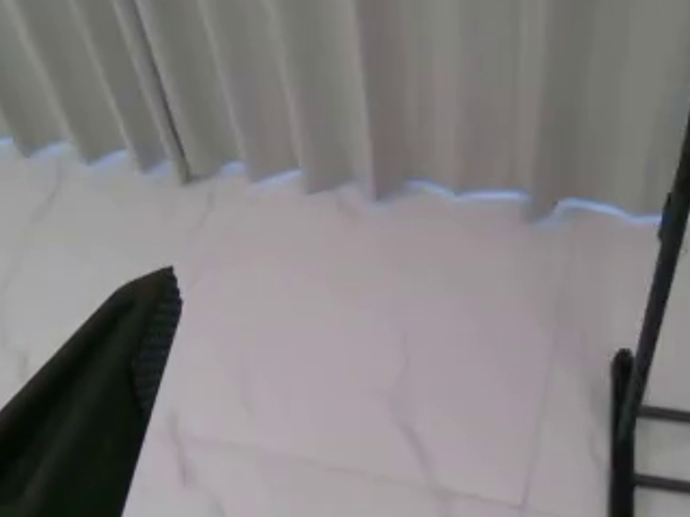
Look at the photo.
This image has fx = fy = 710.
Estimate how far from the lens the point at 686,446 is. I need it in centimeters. ~115 cm.
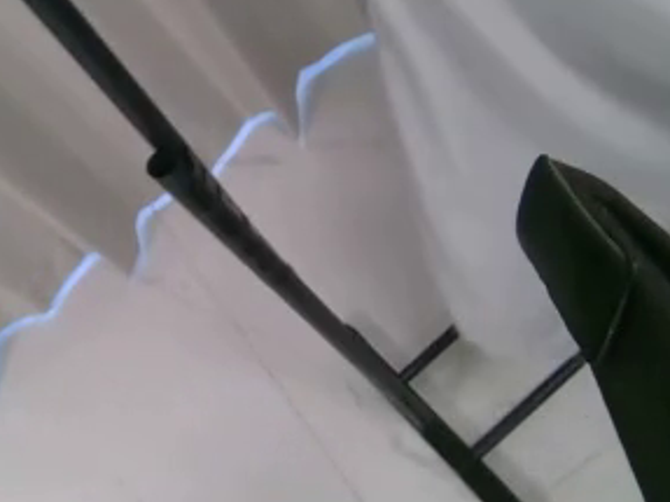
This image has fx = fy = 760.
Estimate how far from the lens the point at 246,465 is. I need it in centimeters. ~121 cm.
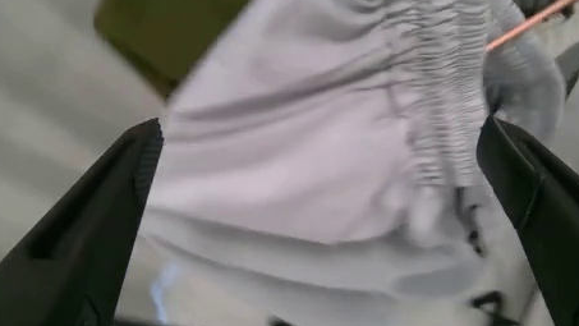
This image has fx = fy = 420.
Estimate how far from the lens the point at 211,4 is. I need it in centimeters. ~55 cm.
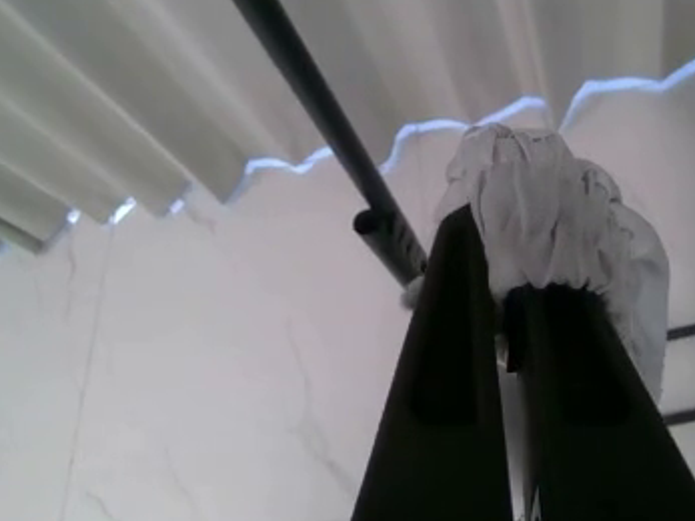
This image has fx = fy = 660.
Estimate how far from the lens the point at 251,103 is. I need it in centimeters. ~139 cm.
